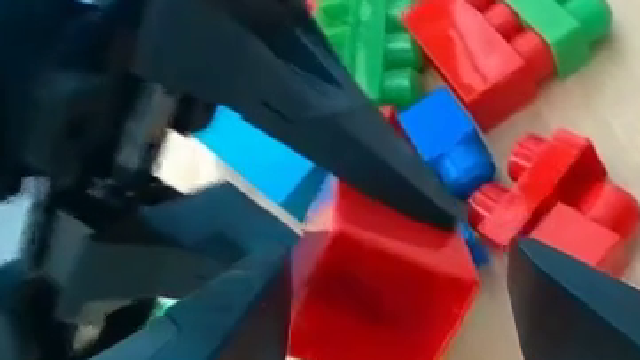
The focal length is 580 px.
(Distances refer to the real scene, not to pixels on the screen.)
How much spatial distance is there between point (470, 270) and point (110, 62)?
94 millimetres

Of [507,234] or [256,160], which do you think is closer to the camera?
[507,234]

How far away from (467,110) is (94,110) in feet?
0.72

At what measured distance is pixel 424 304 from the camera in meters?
0.11

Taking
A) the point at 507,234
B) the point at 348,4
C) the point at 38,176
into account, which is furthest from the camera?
the point at 348,4

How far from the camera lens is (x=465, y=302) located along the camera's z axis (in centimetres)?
11.3

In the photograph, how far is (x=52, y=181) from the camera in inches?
5.69

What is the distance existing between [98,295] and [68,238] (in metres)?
0.02

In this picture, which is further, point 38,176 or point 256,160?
point 256,160

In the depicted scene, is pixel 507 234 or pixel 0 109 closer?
pixel 0 109

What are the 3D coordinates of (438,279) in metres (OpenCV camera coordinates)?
(0.023, 0.019, 0.112)

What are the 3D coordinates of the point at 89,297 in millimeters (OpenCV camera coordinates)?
(-56, 29, 144)

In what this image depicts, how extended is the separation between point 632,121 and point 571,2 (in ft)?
0.24

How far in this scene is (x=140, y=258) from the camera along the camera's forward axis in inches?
5.60

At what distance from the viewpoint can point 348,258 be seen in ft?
0.36

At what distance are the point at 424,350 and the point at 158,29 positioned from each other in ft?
0.28

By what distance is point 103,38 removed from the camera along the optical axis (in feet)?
0.45

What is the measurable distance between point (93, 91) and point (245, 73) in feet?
0.13

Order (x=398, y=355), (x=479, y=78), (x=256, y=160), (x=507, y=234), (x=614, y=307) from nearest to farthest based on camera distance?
(x=614, y=307) < (x=398, y=355) < (x=507, y=234) < (x=479, y=78) < (x=256, y=160)

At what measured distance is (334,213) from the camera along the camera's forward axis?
0.378 ft

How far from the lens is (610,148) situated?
0.921 feet

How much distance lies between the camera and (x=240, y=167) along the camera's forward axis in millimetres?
376

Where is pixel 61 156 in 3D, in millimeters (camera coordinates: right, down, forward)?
(-61, -6, 139)
